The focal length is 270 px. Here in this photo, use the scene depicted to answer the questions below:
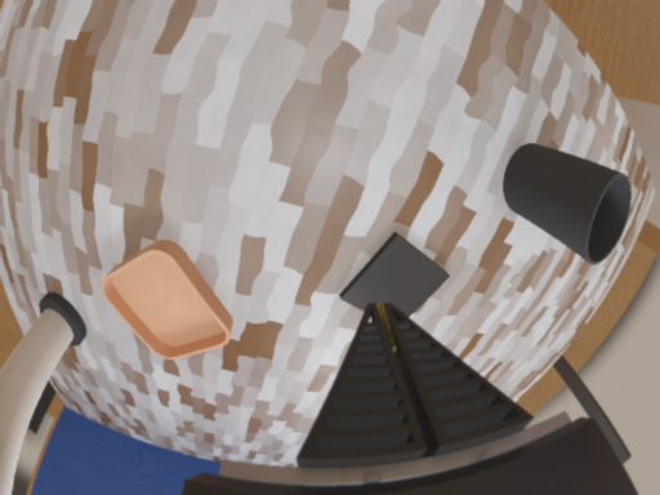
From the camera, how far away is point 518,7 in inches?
5.63

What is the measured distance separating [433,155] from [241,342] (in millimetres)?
284

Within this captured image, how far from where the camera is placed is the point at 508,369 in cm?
41.8

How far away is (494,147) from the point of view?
215 mm

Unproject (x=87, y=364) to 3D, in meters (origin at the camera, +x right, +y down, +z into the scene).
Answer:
(-0.422, 0.203, 0.302)

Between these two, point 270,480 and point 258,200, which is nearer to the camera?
point 270,480

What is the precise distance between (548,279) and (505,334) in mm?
112

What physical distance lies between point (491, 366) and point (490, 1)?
1.747 ft

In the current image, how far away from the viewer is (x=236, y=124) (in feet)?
0.61

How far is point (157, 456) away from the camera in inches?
17.25

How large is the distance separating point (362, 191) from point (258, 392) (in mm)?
315

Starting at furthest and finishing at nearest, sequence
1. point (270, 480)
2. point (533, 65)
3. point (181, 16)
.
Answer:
point (533, 65)
point (181, 16)
point (270, 480)

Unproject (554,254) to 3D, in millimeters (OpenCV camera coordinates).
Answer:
(320, 10, 291)

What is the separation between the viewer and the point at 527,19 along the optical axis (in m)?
0.15

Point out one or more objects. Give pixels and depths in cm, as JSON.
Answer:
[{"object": "tile", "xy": [396, 277], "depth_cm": 26.0}, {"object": "mug", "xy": [569, 199], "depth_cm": 15.0}, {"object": "coin", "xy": [514, 281], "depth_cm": 29.8}, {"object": "tray", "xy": [168, 302], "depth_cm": 25.3}]

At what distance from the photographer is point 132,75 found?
0.15 metres

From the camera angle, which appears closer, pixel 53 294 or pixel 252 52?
pixel 252 52

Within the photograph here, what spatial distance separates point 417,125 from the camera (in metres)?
0.20
